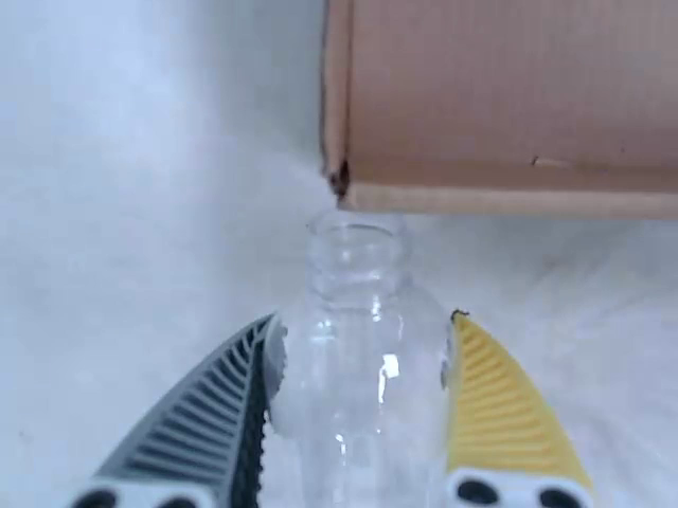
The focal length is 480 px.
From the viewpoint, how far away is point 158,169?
0.135m

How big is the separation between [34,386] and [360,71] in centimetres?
13.7

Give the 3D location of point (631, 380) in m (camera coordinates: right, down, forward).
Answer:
(0.090, 0.039, 0.148)

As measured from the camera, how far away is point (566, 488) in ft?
0.246

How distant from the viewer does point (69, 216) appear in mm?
138

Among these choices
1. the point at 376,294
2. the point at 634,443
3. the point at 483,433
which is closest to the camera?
the point at 483,433

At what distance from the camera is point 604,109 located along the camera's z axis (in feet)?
0.427

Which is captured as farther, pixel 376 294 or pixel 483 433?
pixel 376 294

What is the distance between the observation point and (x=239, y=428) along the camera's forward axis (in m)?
0.088

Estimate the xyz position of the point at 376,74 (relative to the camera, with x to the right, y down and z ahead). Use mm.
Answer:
(10, -48, 129)

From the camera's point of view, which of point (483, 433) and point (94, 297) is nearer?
point (483, 433)

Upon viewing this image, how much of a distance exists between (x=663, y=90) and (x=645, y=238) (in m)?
0.041

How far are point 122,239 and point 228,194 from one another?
0.034 meters

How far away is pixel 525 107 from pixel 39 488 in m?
0.193

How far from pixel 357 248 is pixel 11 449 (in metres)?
0.132

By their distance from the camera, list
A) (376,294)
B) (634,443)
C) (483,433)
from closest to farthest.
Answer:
(483,433) < (376,294) < (634,443)

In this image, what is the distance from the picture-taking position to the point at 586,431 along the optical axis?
0.152 metres

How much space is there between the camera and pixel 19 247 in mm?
140

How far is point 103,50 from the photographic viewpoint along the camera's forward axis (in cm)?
12.8

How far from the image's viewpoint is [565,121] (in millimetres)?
131

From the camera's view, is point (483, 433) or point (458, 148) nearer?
point (483, 433)

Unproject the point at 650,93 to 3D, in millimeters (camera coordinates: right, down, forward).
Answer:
(84, -43, 129)

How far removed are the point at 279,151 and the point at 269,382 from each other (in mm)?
63
